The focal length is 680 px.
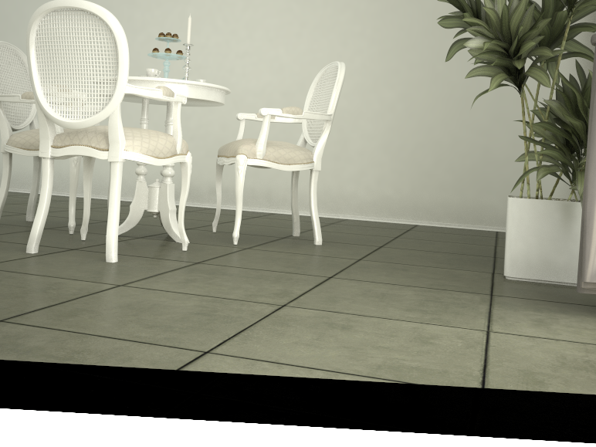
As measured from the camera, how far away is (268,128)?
3.60 meters

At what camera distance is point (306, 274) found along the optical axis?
9.21 feet

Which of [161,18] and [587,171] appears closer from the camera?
[587,171]

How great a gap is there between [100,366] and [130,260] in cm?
113

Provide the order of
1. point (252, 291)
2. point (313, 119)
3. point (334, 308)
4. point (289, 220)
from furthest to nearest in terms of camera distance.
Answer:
point (289, 220), point (313, 119), point (252, 291), point (334, 308)

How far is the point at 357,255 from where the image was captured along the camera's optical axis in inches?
137

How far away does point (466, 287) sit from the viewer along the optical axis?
2.73 m

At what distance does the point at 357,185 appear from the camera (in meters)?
5.73

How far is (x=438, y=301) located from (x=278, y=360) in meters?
0.98

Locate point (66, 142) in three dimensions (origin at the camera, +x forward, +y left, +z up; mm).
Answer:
(2877, 991, 344)

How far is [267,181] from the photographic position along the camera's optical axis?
19.5 feet

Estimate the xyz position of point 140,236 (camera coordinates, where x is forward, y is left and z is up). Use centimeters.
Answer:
(373, 86, -7)

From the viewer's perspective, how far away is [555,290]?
2.78 metres

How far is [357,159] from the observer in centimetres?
571

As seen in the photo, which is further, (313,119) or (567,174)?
(313,119)

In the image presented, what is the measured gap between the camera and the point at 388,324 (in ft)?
6.62

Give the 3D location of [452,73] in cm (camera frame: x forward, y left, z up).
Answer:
(544, -125, 121)

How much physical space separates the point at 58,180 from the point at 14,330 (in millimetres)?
5172

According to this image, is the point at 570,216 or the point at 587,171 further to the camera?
the point at 570,216

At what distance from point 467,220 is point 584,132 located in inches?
107

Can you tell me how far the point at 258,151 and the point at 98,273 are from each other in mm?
1308

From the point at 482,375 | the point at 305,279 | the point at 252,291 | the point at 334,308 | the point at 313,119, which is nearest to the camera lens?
the point at 482,375

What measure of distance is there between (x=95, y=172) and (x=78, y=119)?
149 inches
